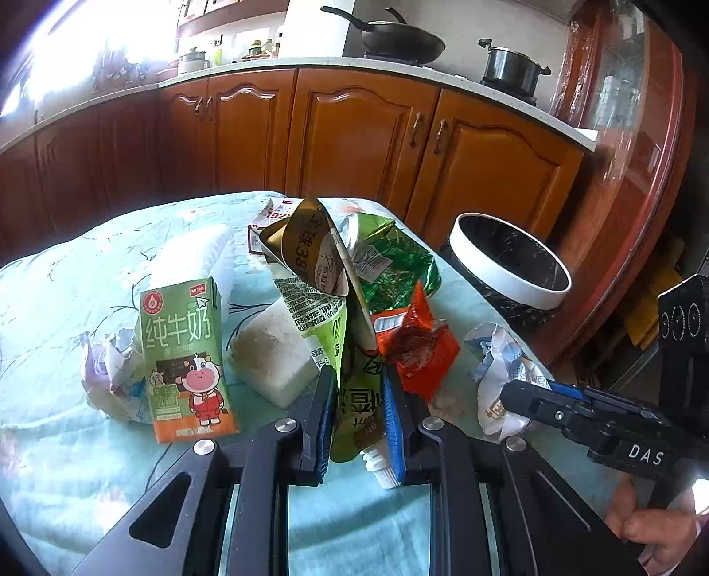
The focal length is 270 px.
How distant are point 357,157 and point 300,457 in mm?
944

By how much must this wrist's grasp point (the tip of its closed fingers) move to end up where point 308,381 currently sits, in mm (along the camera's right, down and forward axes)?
(-32, 17, 44)

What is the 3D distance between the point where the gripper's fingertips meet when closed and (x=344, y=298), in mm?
40

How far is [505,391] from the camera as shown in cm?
15.5

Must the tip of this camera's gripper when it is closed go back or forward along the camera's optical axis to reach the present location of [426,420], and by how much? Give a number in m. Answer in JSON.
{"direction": "back", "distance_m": 0.052}

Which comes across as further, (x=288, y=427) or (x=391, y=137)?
(x=391, y=137)

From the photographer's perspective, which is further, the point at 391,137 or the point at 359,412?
the point at 391,137

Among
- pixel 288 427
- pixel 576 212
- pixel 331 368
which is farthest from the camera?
pixel 576 212

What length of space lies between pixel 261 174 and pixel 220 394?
1.119 m

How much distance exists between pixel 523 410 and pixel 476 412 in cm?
5.5

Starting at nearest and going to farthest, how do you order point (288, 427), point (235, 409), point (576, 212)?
point (288, 427)
point (235, 409)
point (576, 212)

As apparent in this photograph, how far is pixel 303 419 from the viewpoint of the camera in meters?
0.084

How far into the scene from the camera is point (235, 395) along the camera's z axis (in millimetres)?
176

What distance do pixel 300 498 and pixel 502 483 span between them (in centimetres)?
13.2

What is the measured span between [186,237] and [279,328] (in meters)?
0.115

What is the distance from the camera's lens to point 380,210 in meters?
0.437

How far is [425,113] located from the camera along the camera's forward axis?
2.211 feet

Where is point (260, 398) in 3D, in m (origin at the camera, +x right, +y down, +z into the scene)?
(-0.068, 0.067, 0.179)

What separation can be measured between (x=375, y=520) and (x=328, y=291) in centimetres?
14.3

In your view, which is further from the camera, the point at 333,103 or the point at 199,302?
the point at 333,103

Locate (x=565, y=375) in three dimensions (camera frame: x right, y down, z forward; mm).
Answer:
(867, 306, 886)

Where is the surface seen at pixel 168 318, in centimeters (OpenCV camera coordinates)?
(-10.7, 0.9, 13.1)

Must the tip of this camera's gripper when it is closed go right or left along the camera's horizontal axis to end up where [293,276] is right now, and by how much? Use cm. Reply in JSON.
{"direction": "left", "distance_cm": 2.7}

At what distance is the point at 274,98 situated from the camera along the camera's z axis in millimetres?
794

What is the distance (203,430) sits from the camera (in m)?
0.121

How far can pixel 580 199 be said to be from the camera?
66.1 cm

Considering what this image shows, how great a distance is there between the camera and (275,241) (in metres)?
0.110
